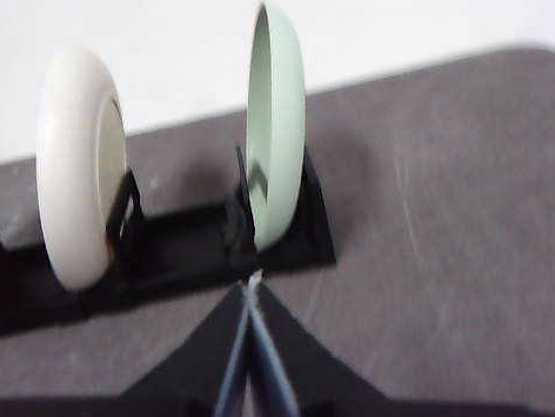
From this vantage point, how far off is the beige plate at x=79, y=183? Tell me briefly.
=> Maybe 34.6 centimeters.
Checking: how far is the pale green plate at x=274, y=124 from the surface at x=247, y=265? Answer in a sentence.
=> The distance is about 12.9 centimeters.
I'm checking: the pale green plate at x=274, y=124 further than 20 centimeters from the camera? (Y/N)
=> Y
